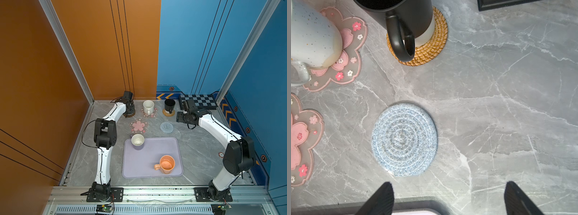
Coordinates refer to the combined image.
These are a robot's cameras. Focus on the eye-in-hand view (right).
Relative to my gripper, is the tan rattan coaster @ (438, 35) on the left or the right? -> left
Ignoring left-right and up-down, how far ahead of the fingers along the tool axis is the tan rattan coaster @ (438, 35)? Round it. Don't use digits. -> twenty-two centimetres
Along the gripper frame's vertical axis, how far is the tan rattan coaster @ (438, 35) from where the gripper points? Round it. Don't use digits. -> up by six centimetres
